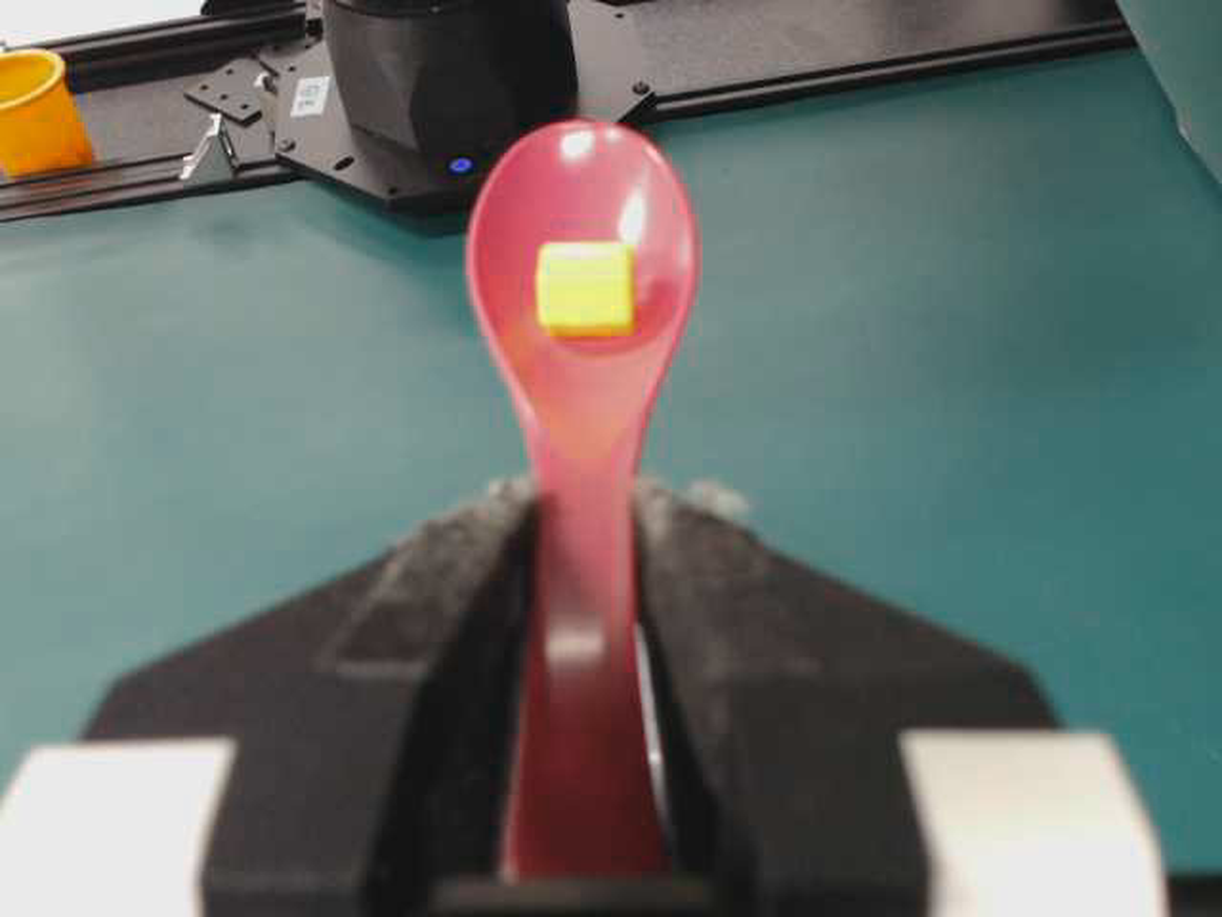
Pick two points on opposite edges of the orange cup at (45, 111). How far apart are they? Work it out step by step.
Physical span ≈ 6.4 cm
Edge pixels: (45, 50), (45, 172)
Span in pixels = 172 - 50 = 122 px
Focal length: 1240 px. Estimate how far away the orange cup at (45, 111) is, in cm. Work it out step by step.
Distance from the camera = focal length · physical span / span in pixels = 1240 · 6.4 / 122 = 65.0 cm
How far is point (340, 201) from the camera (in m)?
0.64
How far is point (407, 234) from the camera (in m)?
0.62
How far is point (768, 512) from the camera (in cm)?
48.2
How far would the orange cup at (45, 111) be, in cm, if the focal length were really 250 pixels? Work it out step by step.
Distance from the camera = focal length · physical span / span in pixels = 250 · 6.4 / 122 = 13.1 cm
